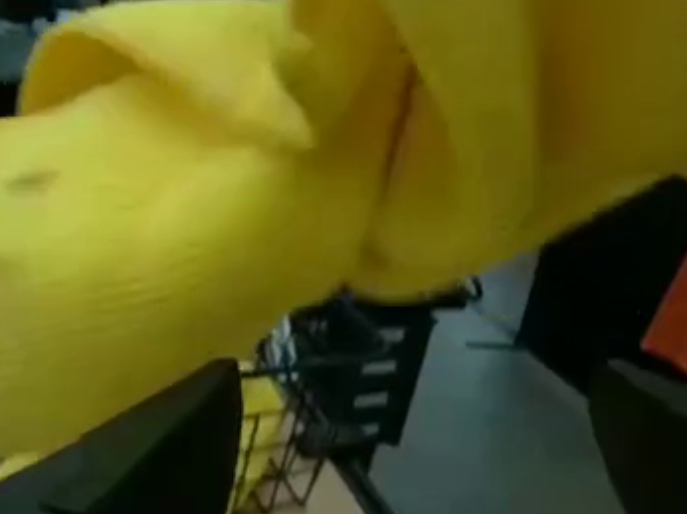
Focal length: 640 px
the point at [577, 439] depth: 2.03 m
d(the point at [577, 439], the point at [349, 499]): 1.82 m
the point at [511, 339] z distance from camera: 2.69 m
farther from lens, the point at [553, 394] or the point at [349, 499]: The point at [553, 394]
